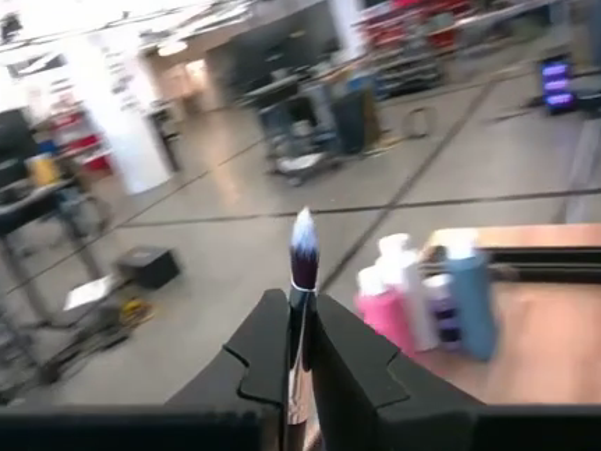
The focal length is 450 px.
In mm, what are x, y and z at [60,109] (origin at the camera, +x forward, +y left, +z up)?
(4962, 2765, 1338)

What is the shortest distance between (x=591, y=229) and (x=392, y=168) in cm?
327.0

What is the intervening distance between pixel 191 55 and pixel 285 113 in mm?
1908

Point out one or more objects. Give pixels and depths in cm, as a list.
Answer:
- paintbrush [301,277]: 9.9 cm

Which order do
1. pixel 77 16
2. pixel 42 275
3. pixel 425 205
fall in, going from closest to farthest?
pixel 425 205 < pixel 42 275 < pixel 77 16

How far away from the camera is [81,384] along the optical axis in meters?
2.387

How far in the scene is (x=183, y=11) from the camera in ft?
17.733

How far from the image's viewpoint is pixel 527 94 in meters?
4.488

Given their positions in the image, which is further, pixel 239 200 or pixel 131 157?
pixel 131 157

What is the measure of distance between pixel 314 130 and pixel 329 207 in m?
1.265

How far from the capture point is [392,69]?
18.474 ft

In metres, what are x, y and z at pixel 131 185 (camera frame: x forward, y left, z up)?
(5.596, 2.159, 0.518)

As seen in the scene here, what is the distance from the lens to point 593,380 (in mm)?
515

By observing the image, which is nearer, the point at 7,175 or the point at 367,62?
the point at 7,175

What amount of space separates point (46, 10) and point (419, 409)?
593.5 cm

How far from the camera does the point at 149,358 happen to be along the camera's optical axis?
95.36 inches

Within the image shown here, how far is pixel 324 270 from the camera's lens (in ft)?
9.024

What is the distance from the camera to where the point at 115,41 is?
204.10 inches
